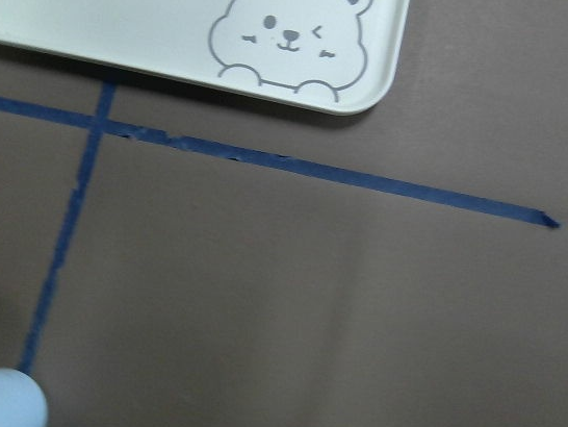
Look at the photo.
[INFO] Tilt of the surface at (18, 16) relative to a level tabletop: 2 degrees
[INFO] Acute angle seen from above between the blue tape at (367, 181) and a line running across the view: 12 degrees
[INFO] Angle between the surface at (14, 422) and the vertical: 7 degrees
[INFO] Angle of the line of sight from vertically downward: 8 degrees
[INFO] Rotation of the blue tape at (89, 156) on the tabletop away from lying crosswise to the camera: 77 degrees
